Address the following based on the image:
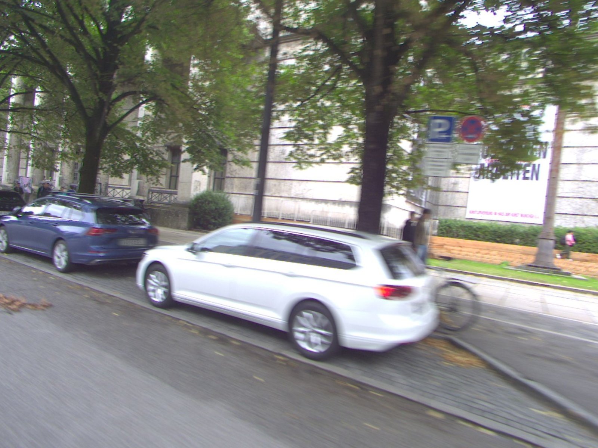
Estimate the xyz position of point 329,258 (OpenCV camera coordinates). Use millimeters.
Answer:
(343, 371, 4150)

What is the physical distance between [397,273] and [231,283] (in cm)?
214

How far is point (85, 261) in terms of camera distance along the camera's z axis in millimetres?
7065

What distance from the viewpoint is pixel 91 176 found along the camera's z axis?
1262cm

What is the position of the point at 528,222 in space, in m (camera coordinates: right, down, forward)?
(16.08, -0.10, 25.28)

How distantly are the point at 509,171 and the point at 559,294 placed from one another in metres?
4.72

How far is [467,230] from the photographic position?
22320mm

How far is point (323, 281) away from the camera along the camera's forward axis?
13.6 ft

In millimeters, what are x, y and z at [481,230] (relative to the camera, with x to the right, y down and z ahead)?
(11036, 378, 21943)

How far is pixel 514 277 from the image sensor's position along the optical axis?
12.7 meters

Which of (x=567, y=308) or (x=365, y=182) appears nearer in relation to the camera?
(x=365, y=182)

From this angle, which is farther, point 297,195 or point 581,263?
point 297,195

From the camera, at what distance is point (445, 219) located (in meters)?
24.0

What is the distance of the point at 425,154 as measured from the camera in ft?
19.3

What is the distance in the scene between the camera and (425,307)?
4.38 metres

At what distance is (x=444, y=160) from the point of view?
582 centimetres

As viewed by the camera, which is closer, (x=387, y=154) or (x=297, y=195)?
(x=387, y=154)

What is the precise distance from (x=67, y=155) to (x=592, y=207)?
112 ft

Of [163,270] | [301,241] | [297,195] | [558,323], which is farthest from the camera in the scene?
[297,195]

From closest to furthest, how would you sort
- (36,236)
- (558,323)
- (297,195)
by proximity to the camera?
(558,323) < (36,236) < (297,195)

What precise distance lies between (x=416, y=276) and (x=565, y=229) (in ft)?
69.0

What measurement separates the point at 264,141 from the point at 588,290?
10.9 meters

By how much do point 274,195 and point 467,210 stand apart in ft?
48.4
